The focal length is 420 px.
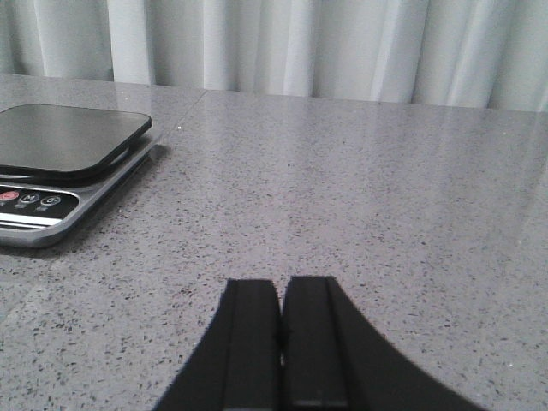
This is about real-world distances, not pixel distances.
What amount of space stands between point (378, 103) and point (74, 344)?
0.577 metres

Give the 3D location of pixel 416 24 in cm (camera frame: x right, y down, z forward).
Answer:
(21.9, -25.7, 63.9)

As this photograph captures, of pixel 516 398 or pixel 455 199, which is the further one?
pixel 455 199

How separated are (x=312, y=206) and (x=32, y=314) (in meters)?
0.208

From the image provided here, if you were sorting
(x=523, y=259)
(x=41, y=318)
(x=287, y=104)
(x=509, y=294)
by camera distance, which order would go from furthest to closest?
(x=287, y=104)
(x=523, y=259)
(x=509, y=294)
(x=41, y=318)

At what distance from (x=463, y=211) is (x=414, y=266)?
104 millimetres

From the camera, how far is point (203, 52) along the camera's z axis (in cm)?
68.6

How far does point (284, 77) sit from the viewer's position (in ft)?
2.259

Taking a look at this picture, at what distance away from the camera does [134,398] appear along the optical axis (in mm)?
182

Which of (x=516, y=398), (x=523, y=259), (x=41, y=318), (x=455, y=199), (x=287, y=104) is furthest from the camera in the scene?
(x=287, y=104)

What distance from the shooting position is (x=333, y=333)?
85mm

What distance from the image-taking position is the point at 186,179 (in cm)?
37.8

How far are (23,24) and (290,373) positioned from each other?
0.805m

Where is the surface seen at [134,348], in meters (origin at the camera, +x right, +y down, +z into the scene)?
(-0.066, 0.074, 0.206)

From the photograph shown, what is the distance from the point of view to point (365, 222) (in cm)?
32.7

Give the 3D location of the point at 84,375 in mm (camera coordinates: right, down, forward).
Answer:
(-84, 80, 190)

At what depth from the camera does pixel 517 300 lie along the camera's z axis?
25.5 cm

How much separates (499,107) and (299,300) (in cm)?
71.8

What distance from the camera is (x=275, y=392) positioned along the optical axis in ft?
0.227

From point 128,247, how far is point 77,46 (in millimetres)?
543

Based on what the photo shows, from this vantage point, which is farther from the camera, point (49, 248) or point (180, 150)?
point (180, 150)

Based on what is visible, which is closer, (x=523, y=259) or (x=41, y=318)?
(x=41, y=318)

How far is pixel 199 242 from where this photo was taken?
0.948 ft
